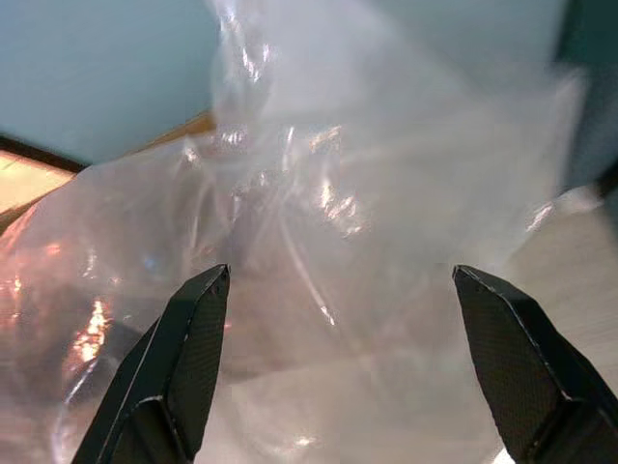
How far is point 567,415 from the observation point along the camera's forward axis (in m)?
0.067

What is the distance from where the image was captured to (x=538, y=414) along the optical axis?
73mm

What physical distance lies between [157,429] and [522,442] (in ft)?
0.231

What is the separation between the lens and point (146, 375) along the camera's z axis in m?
0.070

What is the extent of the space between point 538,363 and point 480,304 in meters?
0.025

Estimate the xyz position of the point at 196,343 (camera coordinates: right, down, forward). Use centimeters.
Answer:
(-2.3, 2.4, 8.0)

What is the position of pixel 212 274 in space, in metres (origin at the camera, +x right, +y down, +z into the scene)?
(-0.026, 0.013, 0.104)

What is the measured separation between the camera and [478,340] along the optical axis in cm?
9.8

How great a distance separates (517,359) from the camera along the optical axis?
0.263ft

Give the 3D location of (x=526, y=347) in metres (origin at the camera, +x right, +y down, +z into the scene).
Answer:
(0.043, 0.024, 0.077)

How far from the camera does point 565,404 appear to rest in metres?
0.066

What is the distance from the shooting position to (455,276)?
11.6 cm

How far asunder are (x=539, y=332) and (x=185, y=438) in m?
0.072

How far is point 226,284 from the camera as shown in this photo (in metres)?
0.110

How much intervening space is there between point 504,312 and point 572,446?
2.6 centimetres

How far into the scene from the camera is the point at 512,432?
0.082 meters
